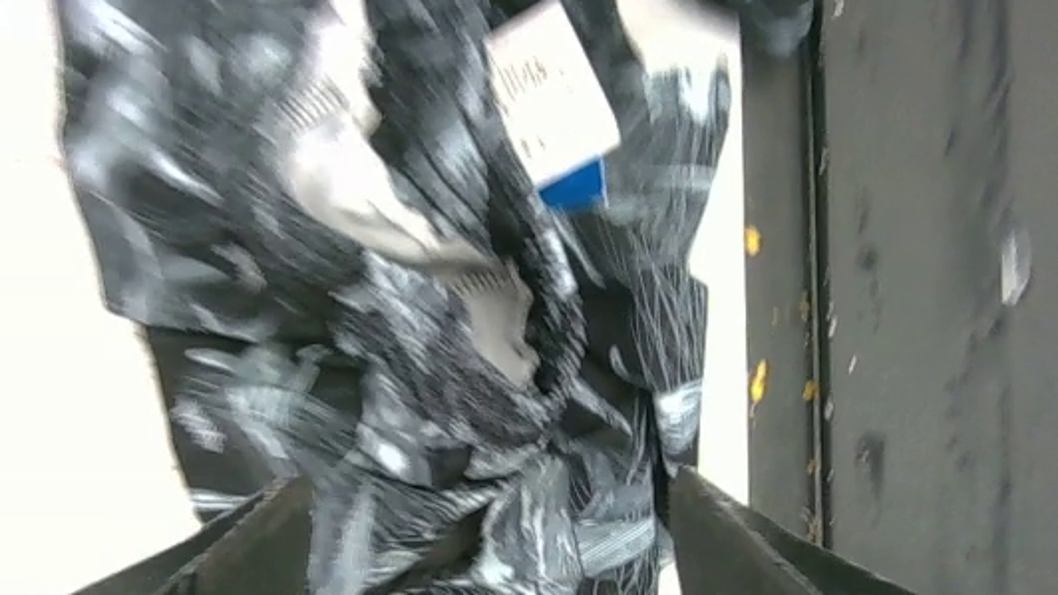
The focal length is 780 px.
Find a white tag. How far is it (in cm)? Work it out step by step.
Position in the image: (555, 110)
Edge pixels: (511, 20), (580, 163)
Size in pixels = sqrt((580 - 511)**2 + (163 - 20)**2) = 159 px
Actual size ~ 5.1 cm
Distance = focal length * actual size / size in pixels = 780 * 5.1 / 159 = 25.0 cm
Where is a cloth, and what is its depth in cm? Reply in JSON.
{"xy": [370, 311], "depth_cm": 27.1}
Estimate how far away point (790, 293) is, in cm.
29.2
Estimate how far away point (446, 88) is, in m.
0.241
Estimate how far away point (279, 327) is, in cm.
29.3
